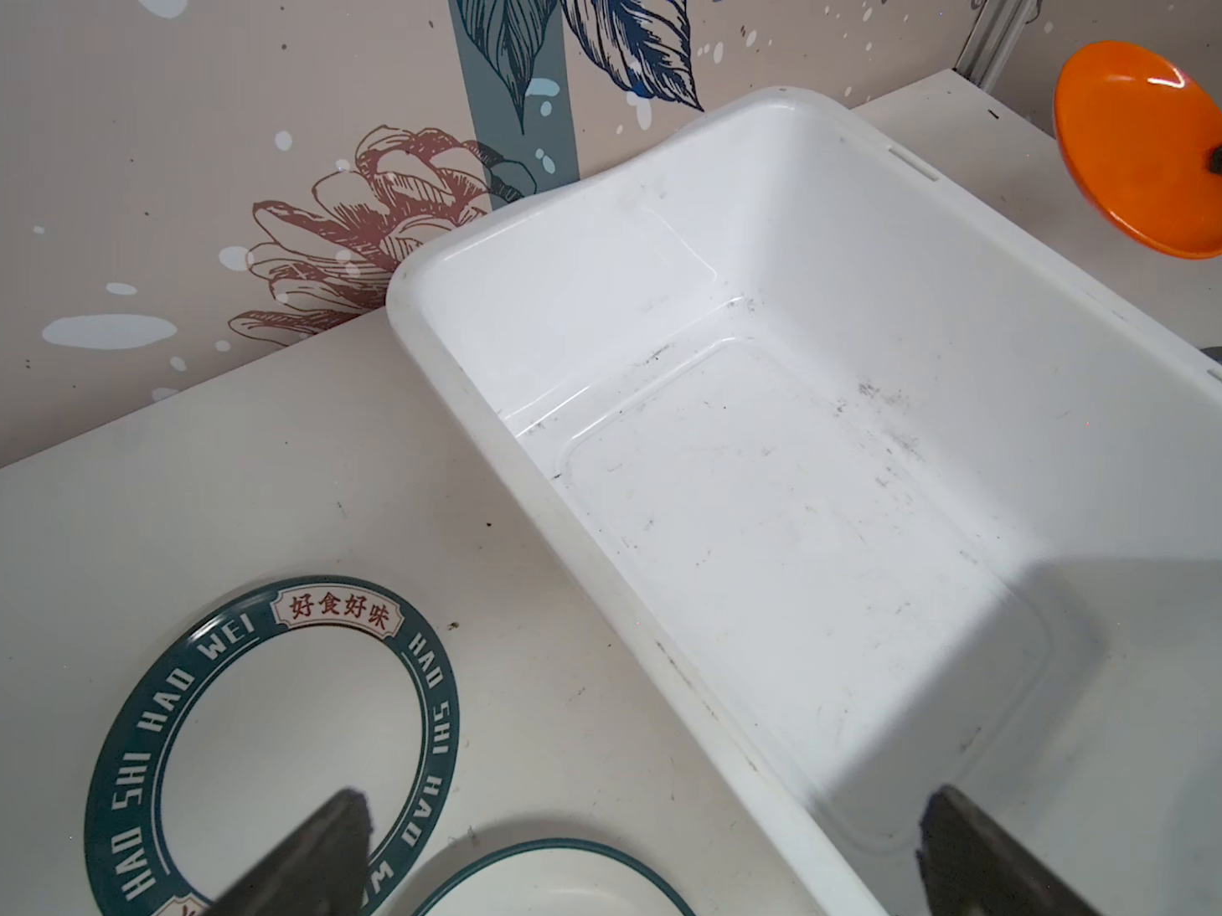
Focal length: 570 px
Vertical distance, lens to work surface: 0.351 m.
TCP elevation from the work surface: 0.244 m.
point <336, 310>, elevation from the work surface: 0.000 m.
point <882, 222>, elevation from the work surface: 0.118 m.
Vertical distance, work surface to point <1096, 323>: 0.141 m.
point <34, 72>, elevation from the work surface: 0.179 m.
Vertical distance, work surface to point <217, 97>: 0.149 m.
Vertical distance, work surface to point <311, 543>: 0.000 m.
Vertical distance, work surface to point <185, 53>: 0.172 m.
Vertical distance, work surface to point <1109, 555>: 0.042 m.
